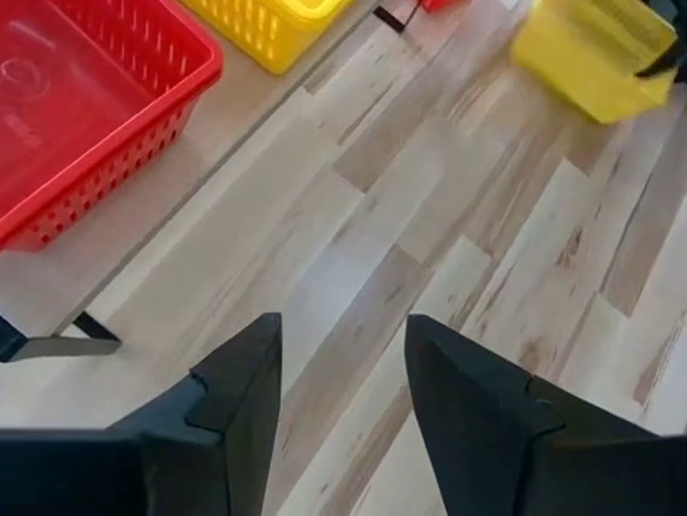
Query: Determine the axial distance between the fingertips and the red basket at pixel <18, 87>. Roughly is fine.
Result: Around 14 cm forward.
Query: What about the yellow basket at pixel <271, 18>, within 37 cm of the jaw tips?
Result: Yes.
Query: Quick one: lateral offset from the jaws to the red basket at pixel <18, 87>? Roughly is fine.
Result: Just about 15 cm to the left.
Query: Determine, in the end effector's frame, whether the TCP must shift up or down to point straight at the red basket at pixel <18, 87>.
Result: The gripper should go up.
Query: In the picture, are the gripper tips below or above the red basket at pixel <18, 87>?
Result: In the picture, the gripper tips are below the red basket at pixel <18, 87>.
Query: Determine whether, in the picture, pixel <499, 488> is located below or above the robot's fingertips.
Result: In the picture, pixel <499, 488> is below the robot's fingertips.
